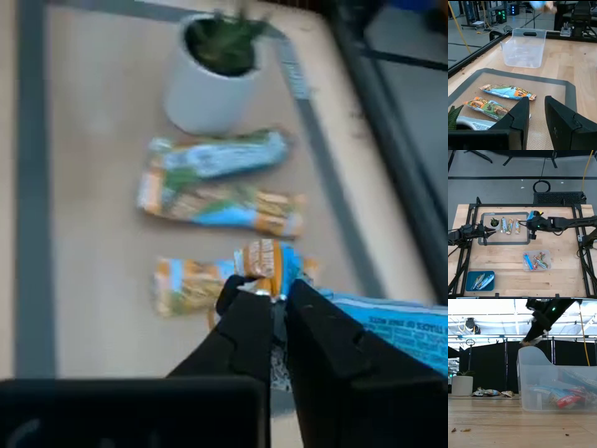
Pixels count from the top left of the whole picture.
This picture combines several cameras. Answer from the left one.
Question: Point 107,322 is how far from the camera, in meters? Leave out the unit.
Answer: 0.276

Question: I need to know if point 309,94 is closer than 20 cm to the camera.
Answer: no

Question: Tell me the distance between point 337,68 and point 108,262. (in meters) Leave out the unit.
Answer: 0.362

